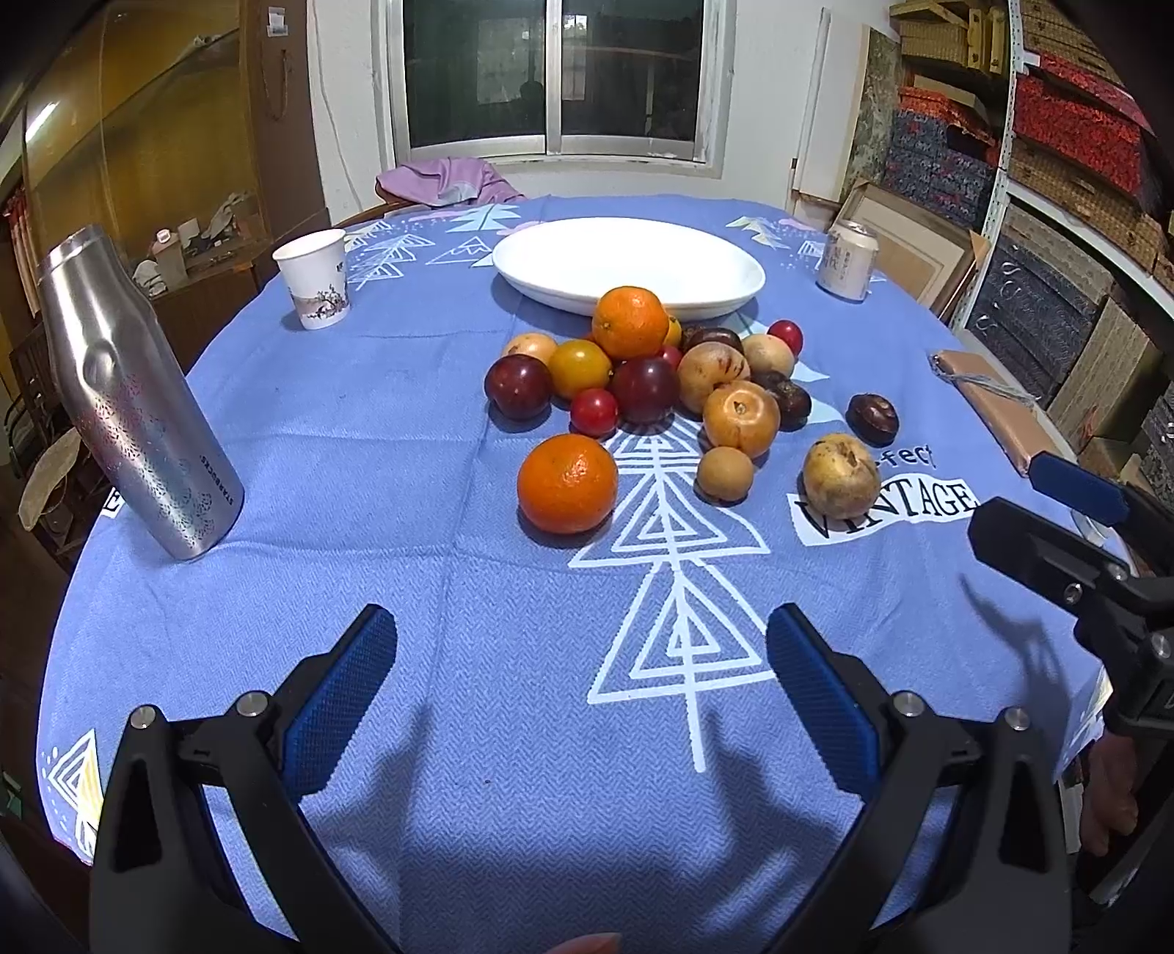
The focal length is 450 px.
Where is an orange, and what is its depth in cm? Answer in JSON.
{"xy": [569, 481], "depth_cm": 19.0}
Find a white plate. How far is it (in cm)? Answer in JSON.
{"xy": [564, 263], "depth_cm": 42.7}
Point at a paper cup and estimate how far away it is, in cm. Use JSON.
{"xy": [312, 263], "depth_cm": 31.3}
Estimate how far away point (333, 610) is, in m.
0.178
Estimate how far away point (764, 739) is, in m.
0.142
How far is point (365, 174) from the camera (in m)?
1.129
